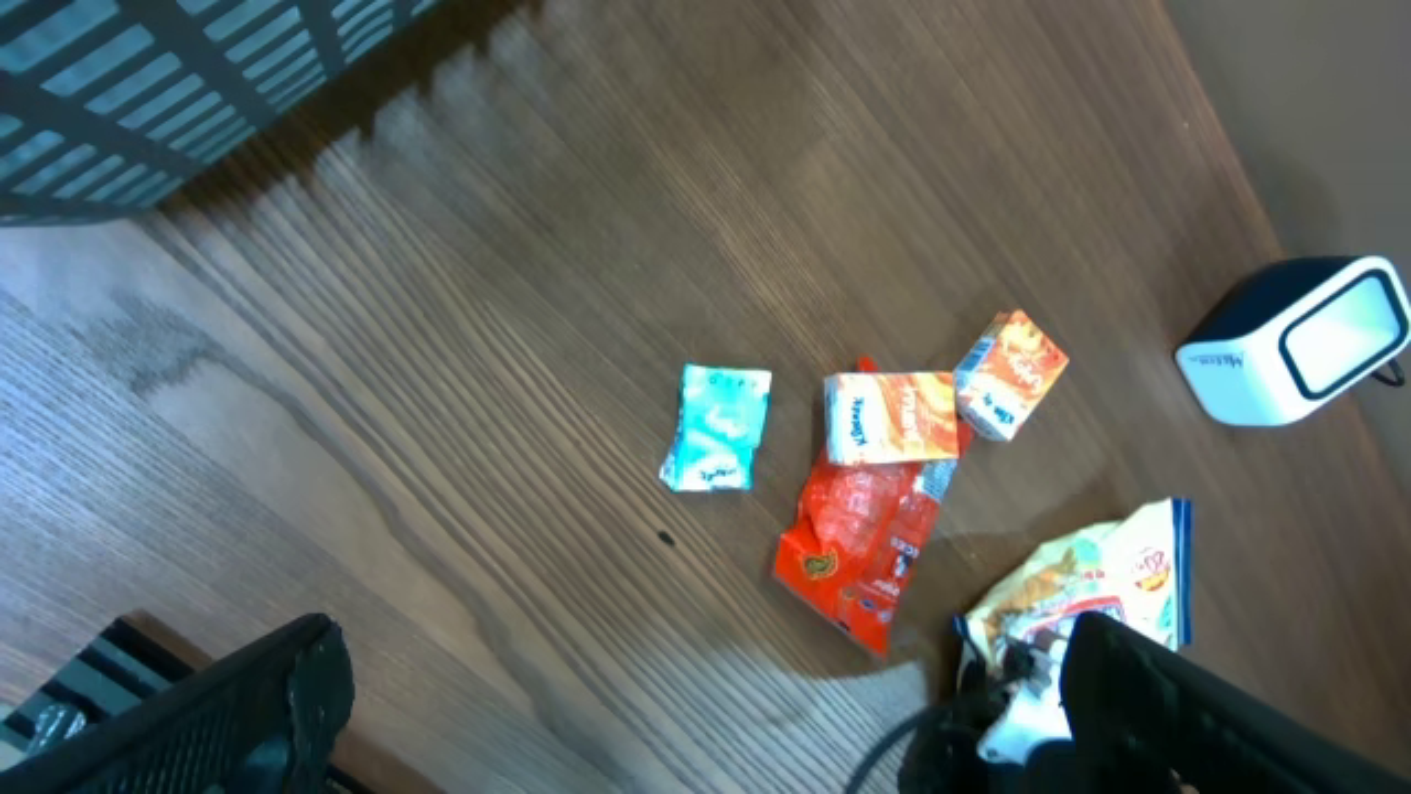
Quick check: is the orange carton seen at (1010,367) more than 98 mm wide?
Answer:
No.
Where the orange carton seen at (1010,367) currently is, that's where the red pouch seen at (869,506) should go; what's the move in the camera's left/right, up/down and forward/back directions? In millimetres, please. Use signs: + is left and up and forward.
Answer:
[-101, 85, 35]
